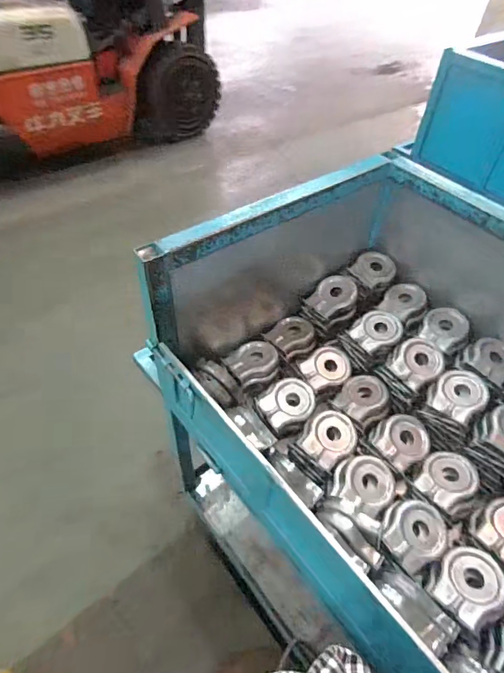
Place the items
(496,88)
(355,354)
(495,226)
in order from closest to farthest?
1. (495,226)
2. (355,354)
3. (496,88)

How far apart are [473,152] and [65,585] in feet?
7.486

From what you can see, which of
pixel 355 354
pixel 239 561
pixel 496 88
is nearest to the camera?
pixel 355 354

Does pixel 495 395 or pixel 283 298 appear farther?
pixel 283 298

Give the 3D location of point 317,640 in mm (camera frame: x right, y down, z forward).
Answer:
(168, 783, 1093)

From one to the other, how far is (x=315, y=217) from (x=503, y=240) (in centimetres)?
39.1

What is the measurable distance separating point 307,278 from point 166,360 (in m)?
0.442

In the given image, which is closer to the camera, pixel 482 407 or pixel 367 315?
pixel 482 407

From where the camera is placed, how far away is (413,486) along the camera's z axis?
0.794 meters

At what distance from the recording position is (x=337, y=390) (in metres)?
0.936

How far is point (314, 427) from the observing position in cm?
86.0

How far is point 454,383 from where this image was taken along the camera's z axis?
88.0 cm

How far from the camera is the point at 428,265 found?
1.026 metres

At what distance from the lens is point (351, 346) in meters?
0.967

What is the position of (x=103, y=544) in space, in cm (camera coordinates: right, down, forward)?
(-60.3, 84.2, 172.1)

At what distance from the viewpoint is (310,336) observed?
1013mm

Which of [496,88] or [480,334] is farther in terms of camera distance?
[496,88]

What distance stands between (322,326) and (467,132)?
1.168 meters

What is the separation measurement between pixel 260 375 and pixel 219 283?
21.2cm

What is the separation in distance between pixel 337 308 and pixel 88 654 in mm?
1114

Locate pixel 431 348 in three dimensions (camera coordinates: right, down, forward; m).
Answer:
(0.380, 0.026, 0.900)

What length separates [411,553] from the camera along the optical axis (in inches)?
28.86

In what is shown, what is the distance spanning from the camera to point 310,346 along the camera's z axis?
1.044 metres
